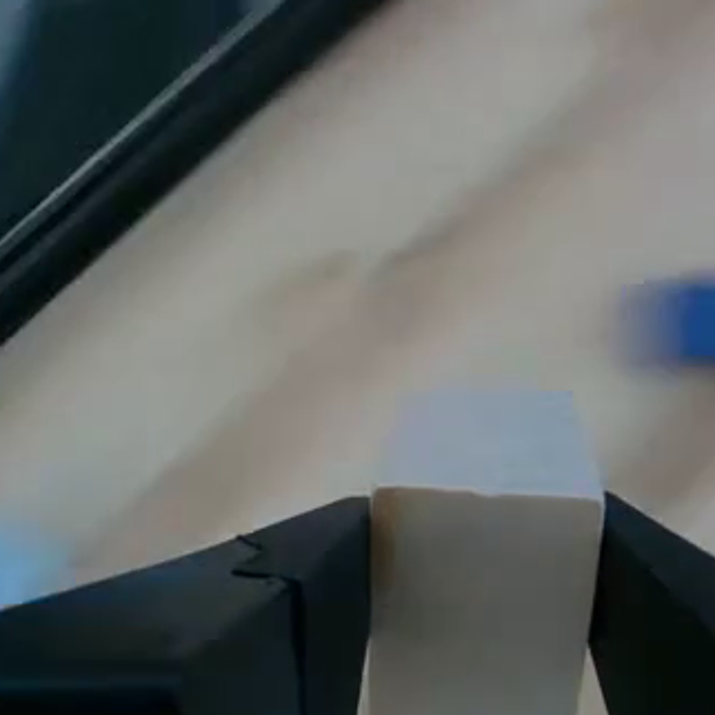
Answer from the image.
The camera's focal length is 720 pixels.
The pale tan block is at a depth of 9 cm.
